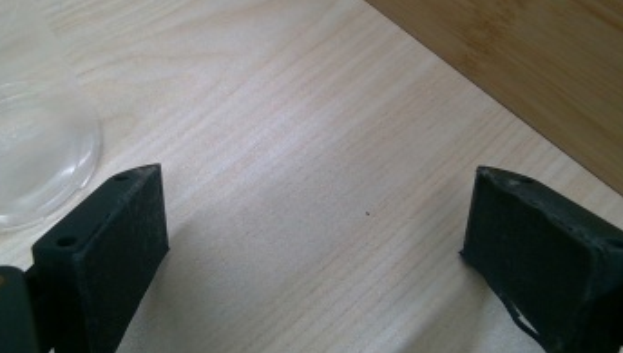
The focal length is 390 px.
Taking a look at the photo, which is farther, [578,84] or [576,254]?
[578,84]

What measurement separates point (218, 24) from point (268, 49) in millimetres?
23

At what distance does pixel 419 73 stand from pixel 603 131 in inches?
2.06

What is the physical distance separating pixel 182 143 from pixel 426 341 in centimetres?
8.4

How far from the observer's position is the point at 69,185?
106 millimetres

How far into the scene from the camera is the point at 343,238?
0.10 meters

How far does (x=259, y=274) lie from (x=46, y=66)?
0.10 meters

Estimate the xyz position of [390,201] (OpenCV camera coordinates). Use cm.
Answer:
(2.1, 0.7, 10.9)

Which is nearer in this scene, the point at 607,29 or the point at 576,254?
the point at 576,254

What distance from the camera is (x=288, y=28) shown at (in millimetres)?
139

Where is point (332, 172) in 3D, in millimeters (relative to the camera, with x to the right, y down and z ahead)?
(6, -1, 113)

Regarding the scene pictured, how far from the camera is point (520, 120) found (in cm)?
12.4

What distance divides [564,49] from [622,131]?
0.03 meters

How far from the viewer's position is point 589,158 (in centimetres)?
11.4

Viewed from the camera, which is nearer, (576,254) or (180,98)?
(576,254)

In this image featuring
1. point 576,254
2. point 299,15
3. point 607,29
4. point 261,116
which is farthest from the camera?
point 299,15

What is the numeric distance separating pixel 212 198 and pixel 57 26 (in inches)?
3.68

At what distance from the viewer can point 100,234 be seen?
6.1cm

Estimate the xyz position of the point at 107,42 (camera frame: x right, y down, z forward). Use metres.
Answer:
(-0.072, -0.047, 0.132)

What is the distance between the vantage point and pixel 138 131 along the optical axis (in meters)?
0.12

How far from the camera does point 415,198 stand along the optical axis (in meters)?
0.11

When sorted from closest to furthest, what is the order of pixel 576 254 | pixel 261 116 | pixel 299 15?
pixel 576 254
pixel 261 116
pixel 299 15

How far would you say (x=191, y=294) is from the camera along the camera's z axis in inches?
3.74
